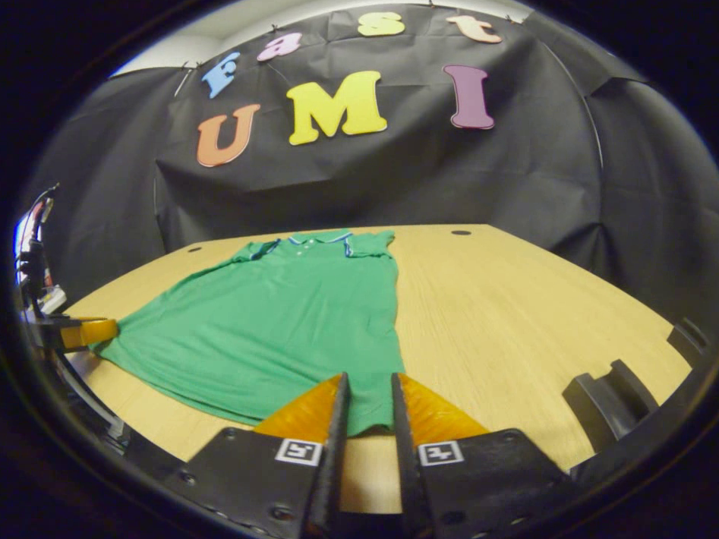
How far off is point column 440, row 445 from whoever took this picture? 60 millimeters.
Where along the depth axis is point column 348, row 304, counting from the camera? Somewhere near 303 millimeters.
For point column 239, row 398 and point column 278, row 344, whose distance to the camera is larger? Looks like point column 278, row 344.
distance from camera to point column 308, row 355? 216 millimeters or so.
